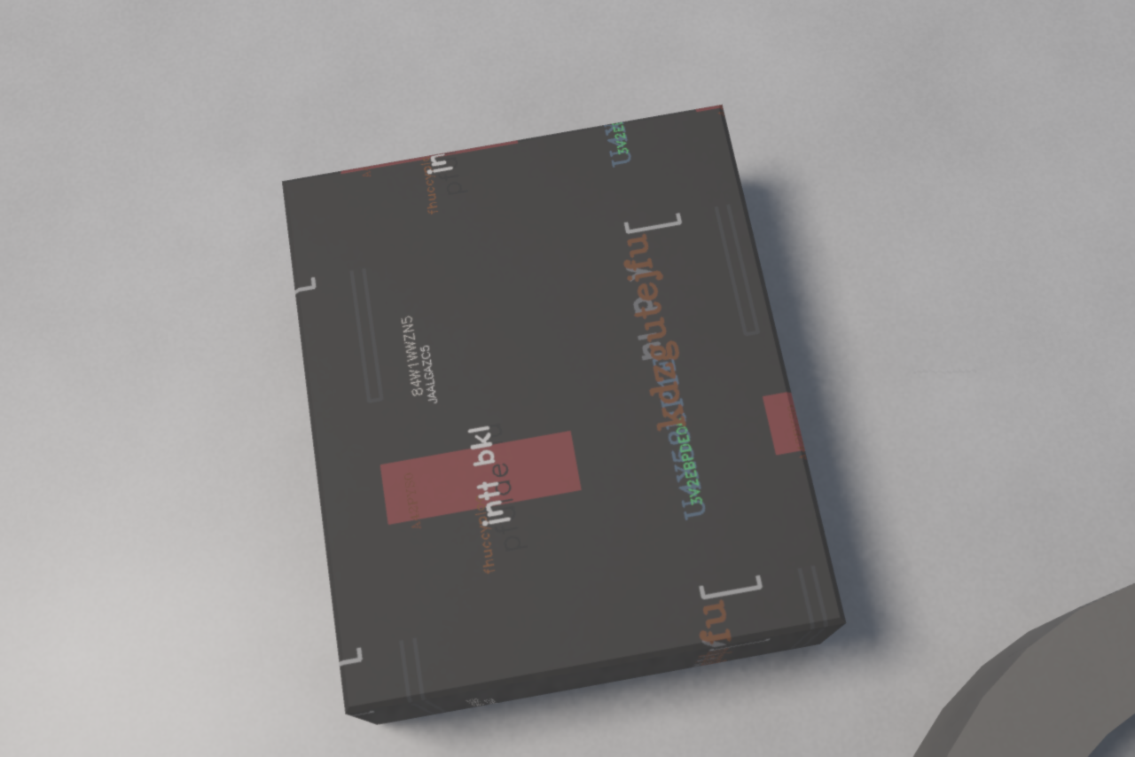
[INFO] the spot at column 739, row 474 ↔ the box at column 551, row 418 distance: 28 millimetres.
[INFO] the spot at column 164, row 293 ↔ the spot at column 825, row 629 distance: 124 millimetres.
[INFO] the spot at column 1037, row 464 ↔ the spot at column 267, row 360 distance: 128 millimetres.
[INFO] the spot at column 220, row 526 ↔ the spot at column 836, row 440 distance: 101 millimetres.
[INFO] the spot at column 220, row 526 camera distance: 215 millimetres.
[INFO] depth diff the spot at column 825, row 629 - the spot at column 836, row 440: -31 millimetres.
